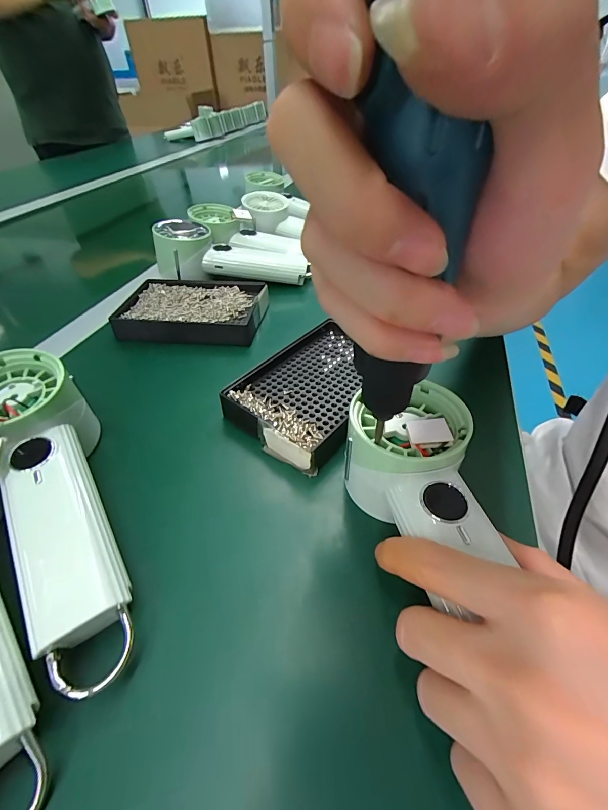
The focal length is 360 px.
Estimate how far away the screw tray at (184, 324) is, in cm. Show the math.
Edges: (109, 317), (263, 320)
True size ≈ 16.4 cm
Size in pixels = √((263 - 109)² + (320 - 317)²) = 154 px
Distance from the camera = focal length × true size / size in pixels = 360 × 16.4 / 154 = 38.3 cm
